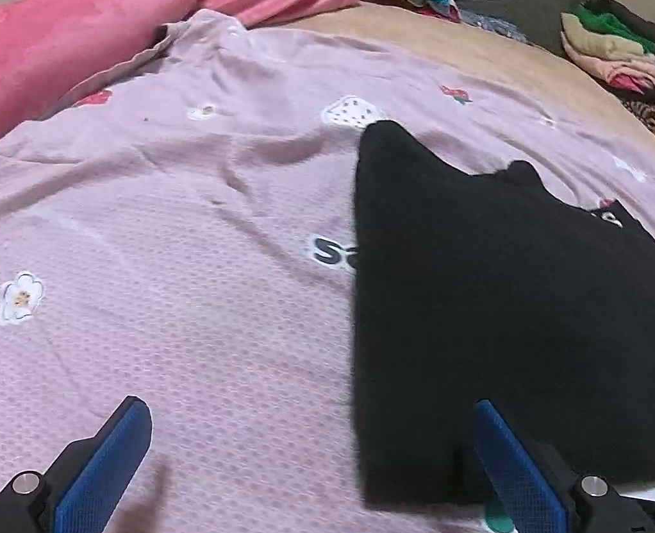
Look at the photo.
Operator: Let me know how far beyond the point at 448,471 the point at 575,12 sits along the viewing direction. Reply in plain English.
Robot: By about 124.1cm.
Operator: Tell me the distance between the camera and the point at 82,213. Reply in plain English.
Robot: Approximately 21.2cm.
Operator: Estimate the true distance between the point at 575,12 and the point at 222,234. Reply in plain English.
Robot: My estimate is 215.3cm.
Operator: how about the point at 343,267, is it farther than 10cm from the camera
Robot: yes
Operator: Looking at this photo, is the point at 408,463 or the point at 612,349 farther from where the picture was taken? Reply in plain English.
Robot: The point at 612,349 is deeper.
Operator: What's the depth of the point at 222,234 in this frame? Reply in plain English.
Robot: Looks like 21.0cm.
